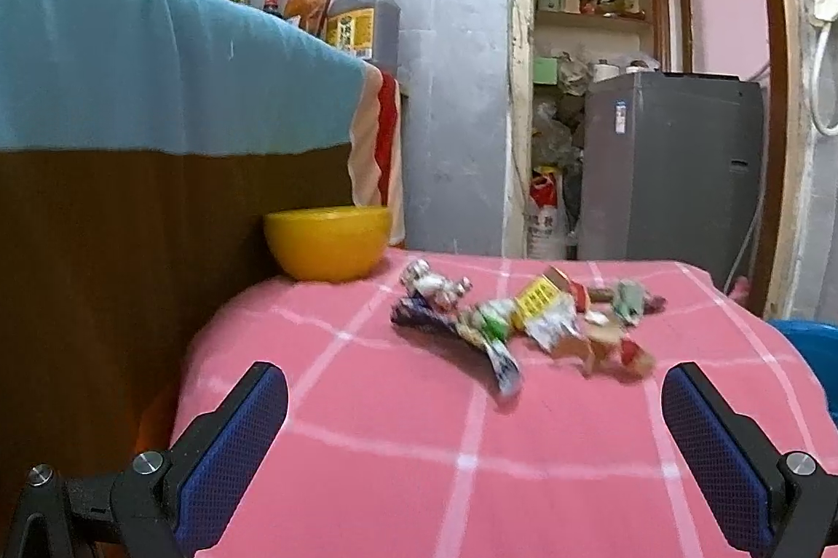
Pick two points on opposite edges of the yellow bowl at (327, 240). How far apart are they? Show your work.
Physical span ≈ 12.1 cm
Edge pixels: (269, 250), (389, 241)
Span in the image = sqrt((389 - 269)^2 + (250 - 241)^2) = 120 px
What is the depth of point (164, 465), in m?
0.063
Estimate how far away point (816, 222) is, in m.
0.878
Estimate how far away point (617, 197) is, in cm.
137.1
